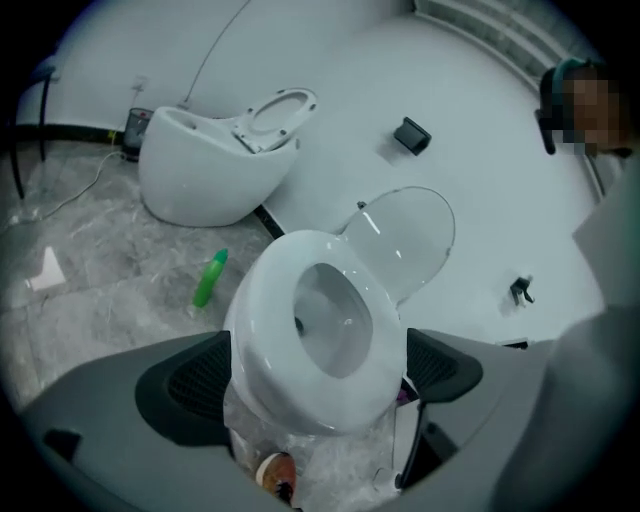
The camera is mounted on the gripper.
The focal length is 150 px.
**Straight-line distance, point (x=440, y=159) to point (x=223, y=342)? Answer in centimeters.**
106.5 centimeters

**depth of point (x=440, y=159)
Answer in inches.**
24.0 inches

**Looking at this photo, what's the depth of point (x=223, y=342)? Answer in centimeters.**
8.9 centimeters

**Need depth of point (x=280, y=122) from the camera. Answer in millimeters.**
513 millimeters

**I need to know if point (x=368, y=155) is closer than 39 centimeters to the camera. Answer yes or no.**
no

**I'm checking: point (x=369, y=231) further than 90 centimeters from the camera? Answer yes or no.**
no

